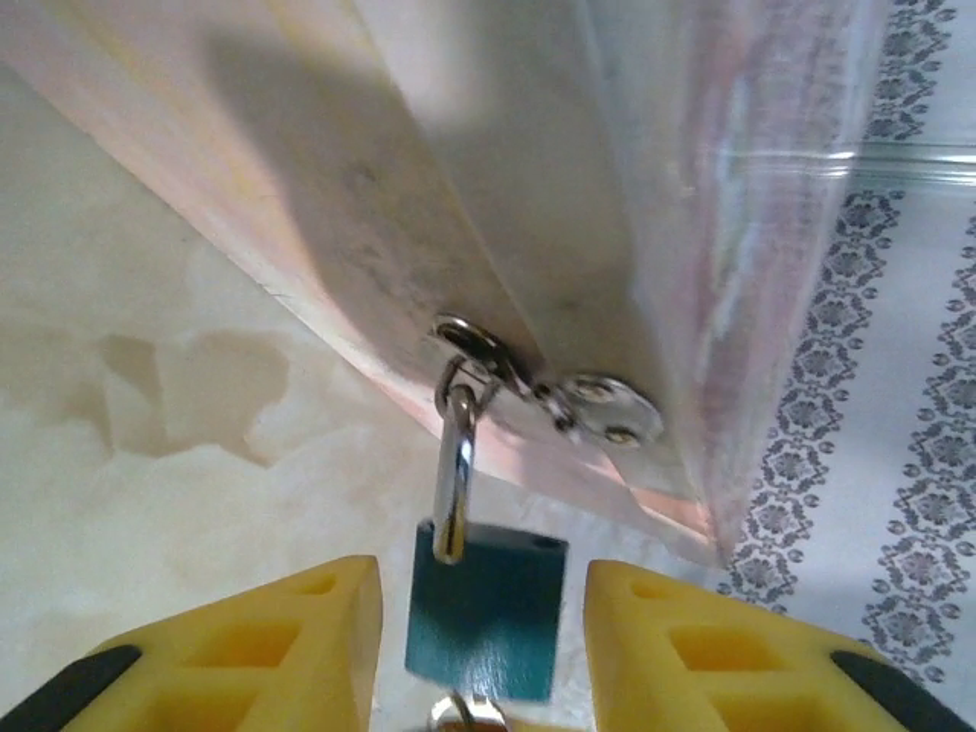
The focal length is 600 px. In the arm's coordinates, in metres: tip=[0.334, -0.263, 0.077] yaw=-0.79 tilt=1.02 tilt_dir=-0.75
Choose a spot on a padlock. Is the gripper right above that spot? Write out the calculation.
Padlock: at (487, 603)
Spot straight below the gripper: (483, 589)
Offset right in the picture: about -0.001 m
Offset up in the picture: about -0.001 m
Picture right, in the arm's axes = (cos(yaw), sin(yaw)) = (cos(-0.79), sin(-0.79)) = (0.704, -0.710)
Picture up, in the arm's axes = (-sin(yaw), cos(yaw)) = (0.710, 0.704)
Move = offset right * picture right + offset up * picture up = -0.001 * (0.704, -0.710) + (-0.001) * (0.710, 0.704) = (-0.001, 0.000) m
New position = tip + move = (0.334, -0.263) + (-0.001, 0.000) = (0.333, -0.263) m
Length of the move = sqrt((-0.001)^2 + 0.000^2) = 0.001 m
Lined up (within 0.02 m)? 0.001 < 0.02, so yes
